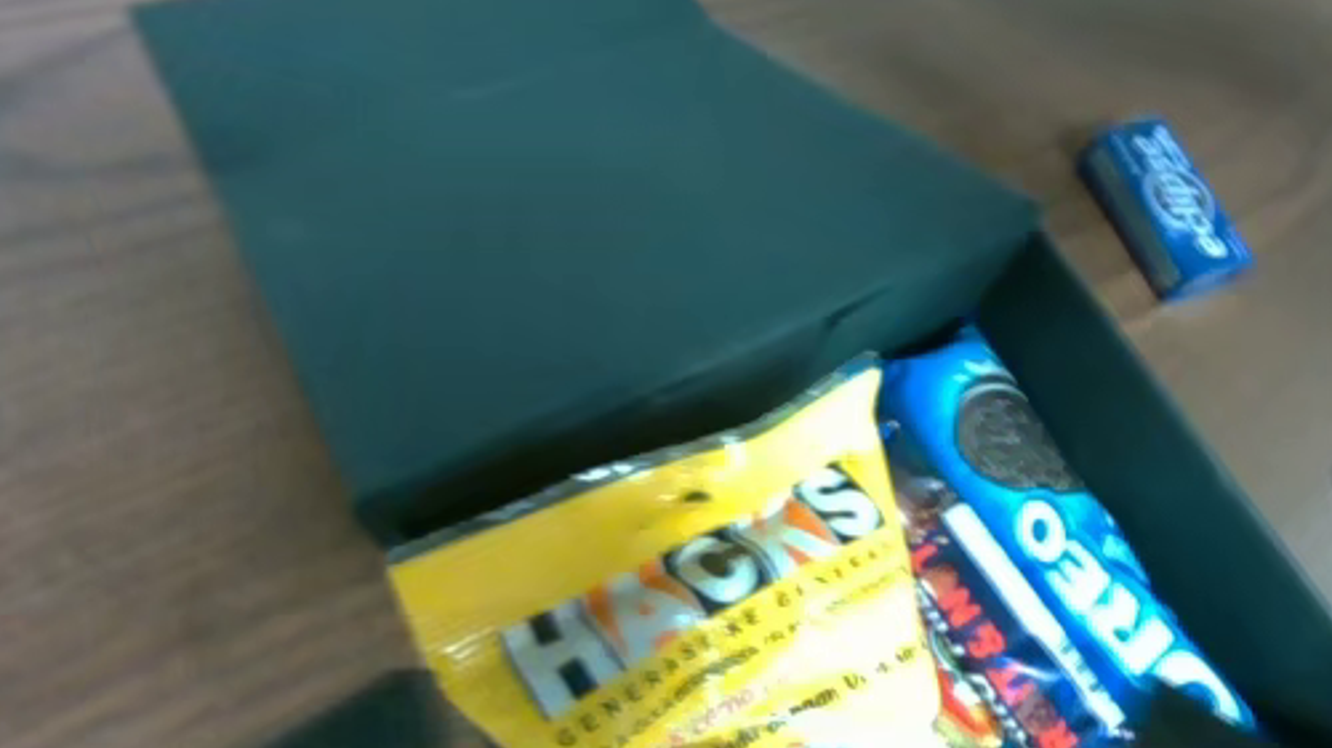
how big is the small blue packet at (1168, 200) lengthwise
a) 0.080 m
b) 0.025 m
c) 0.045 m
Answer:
a) 0.080 m
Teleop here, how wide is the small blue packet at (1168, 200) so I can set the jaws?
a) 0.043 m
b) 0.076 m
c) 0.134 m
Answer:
a) 0.043 m
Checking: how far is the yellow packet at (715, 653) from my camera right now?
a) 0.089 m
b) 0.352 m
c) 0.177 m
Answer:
c) 0.177 m
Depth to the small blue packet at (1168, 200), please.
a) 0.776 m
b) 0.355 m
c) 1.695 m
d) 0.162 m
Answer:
b) 0.355 m
